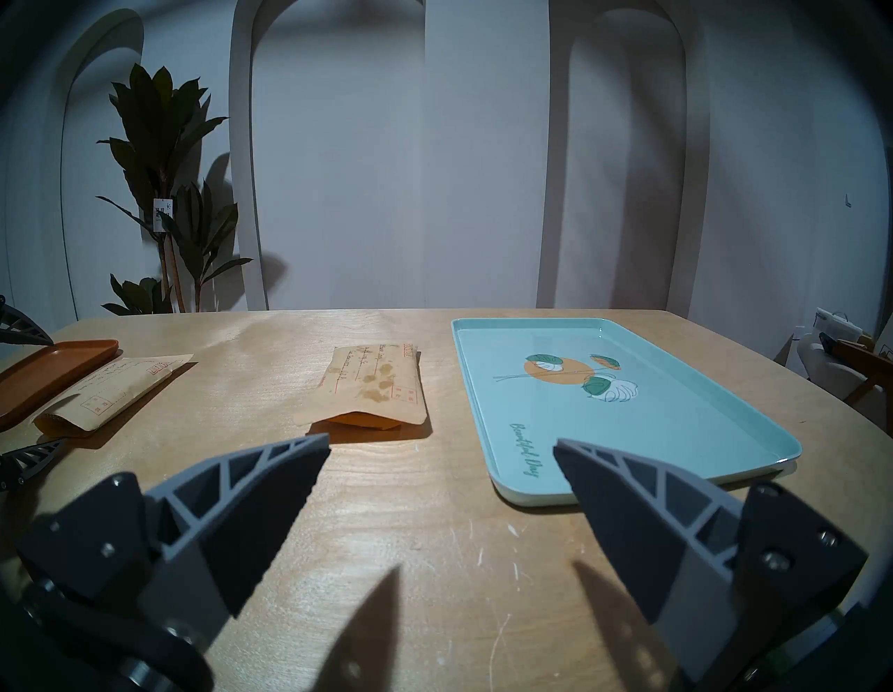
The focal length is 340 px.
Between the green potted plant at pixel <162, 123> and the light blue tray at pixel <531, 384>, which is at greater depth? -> The green potted plant.
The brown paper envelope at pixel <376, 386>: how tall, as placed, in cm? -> 2.7 centimeters.
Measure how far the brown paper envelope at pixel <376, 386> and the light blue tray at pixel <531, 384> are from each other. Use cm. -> 14.6 centimeters.
